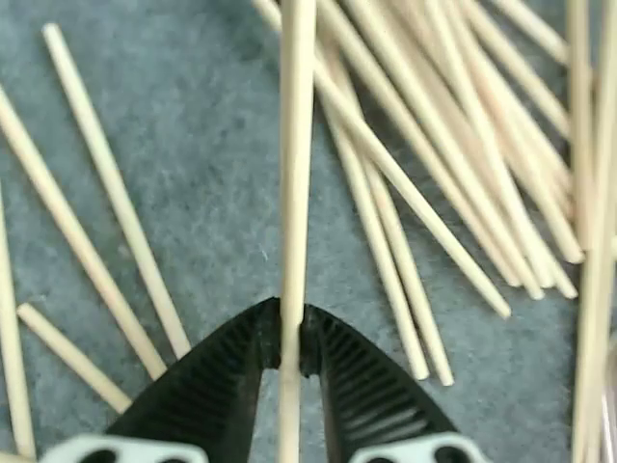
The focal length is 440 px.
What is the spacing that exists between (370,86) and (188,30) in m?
0.072

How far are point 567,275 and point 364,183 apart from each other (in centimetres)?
9.6

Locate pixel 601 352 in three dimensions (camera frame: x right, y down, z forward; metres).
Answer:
(0.125, 0.053, 0.186)

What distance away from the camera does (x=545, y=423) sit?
18.9cm

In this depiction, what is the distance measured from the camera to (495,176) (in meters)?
0.177

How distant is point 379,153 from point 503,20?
7.5 cm

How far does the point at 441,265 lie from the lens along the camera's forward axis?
0.595ft

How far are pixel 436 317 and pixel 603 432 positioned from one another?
91mm

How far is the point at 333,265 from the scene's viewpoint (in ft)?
0.581

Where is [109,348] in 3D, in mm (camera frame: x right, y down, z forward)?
(-75, 47, 170)

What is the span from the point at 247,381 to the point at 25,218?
0.118 metres

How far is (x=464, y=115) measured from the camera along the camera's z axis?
17.6 centimetres

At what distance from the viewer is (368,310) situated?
180 millimetres

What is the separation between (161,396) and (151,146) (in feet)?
0.345

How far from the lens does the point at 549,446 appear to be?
19.0 cm

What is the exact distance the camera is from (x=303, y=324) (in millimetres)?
123

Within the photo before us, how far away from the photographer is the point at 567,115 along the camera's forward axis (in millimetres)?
181

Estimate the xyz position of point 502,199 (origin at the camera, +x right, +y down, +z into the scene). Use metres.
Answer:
(0.080, -0.011, 0.178)
